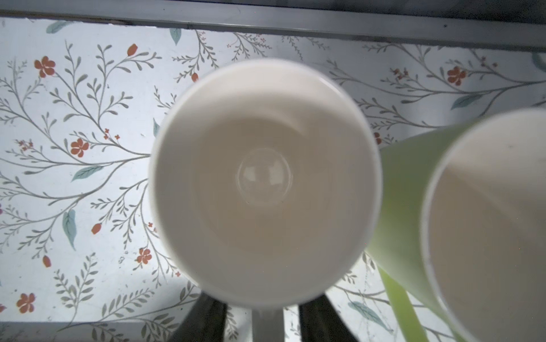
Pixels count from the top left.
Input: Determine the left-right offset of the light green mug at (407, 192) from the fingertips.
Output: right by 5.5 cm
